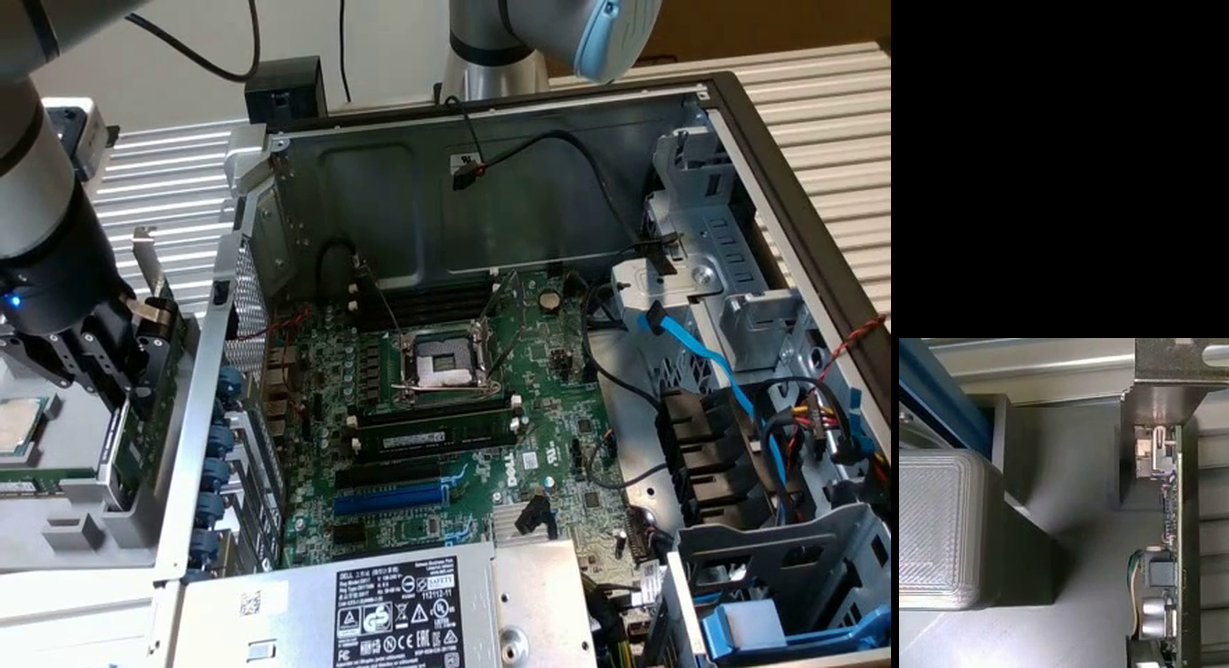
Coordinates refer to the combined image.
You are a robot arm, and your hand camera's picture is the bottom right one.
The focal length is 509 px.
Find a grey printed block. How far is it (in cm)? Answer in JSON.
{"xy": [909, 528], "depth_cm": 8.4}
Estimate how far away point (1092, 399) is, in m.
0.24
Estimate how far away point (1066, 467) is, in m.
0.23
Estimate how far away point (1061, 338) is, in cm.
24.8
